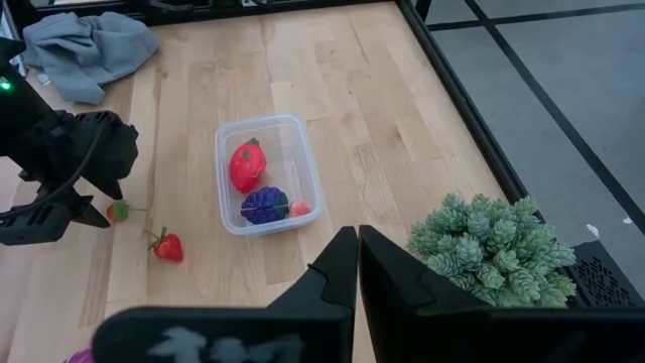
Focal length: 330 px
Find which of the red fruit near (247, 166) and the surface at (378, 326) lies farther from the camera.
the red fruit near (247, 166)
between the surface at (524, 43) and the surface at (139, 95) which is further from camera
the surface at (524, 43)
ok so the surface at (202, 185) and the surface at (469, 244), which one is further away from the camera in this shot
the surface at (202, 185)
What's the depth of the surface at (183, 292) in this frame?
around 38.6 centimeters
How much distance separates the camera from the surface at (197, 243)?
around 41.8 centimeters
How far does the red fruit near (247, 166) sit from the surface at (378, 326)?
around 37.0 centimeters
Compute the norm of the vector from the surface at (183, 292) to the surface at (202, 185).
around 14.9 centimeters
